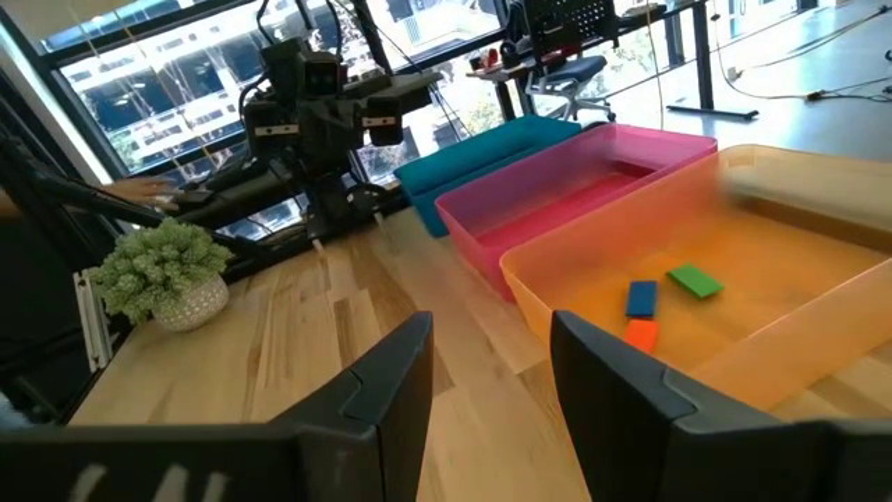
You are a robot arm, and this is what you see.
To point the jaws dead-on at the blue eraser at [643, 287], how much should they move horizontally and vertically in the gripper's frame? 14.5 centimetres right, then 10.3 centimetres down
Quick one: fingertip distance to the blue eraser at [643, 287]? About 30.0 centimetres
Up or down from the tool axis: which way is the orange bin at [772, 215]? Down
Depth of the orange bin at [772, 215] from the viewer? About 40.4 centimetres
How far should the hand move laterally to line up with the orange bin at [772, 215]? 27.6 centimetres right
